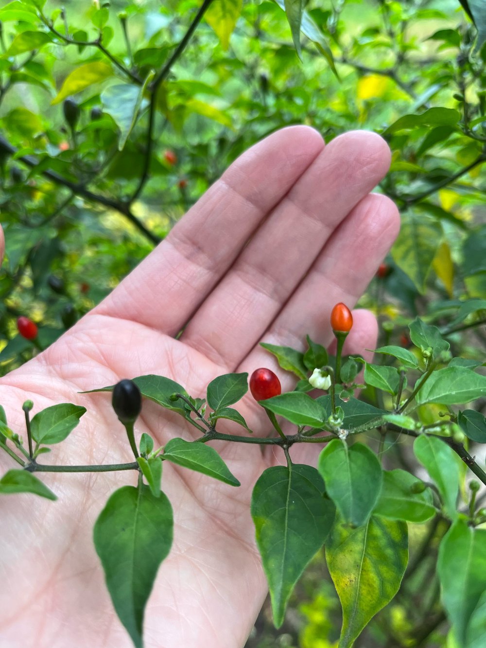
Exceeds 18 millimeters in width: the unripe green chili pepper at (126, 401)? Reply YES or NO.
NO
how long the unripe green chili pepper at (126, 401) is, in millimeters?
around 12 millimeters
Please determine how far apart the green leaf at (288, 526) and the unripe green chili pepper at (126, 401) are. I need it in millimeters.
around 57 millimeters
